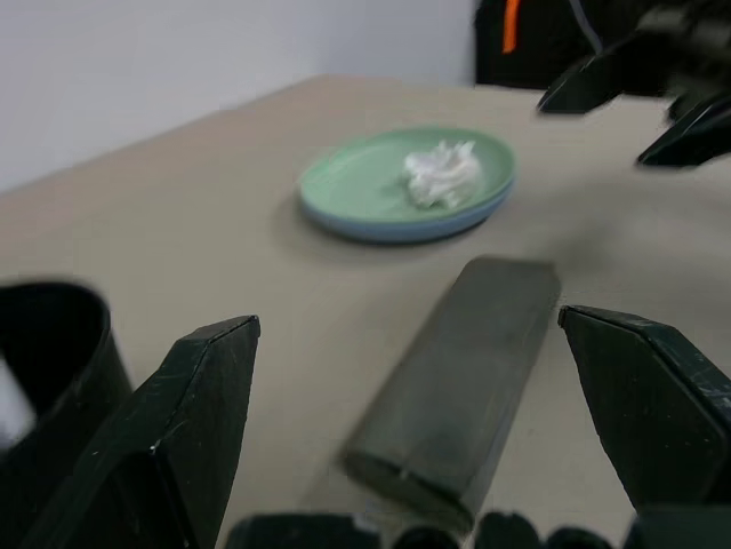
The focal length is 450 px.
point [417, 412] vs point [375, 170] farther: point [375, 170]
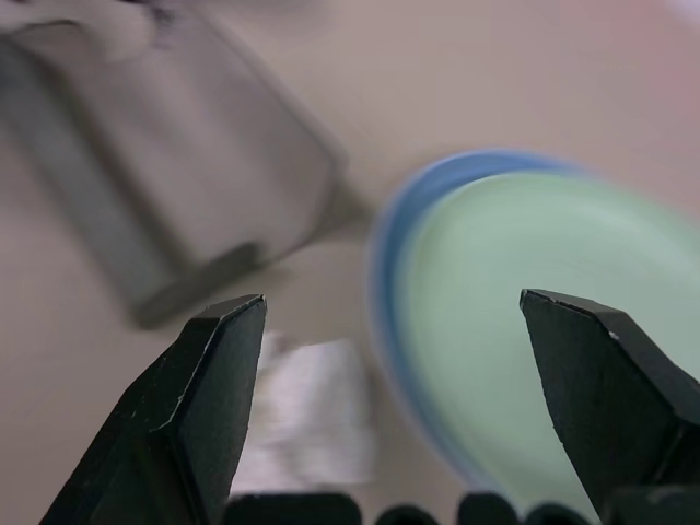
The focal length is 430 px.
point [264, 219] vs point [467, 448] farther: point [264, 219]
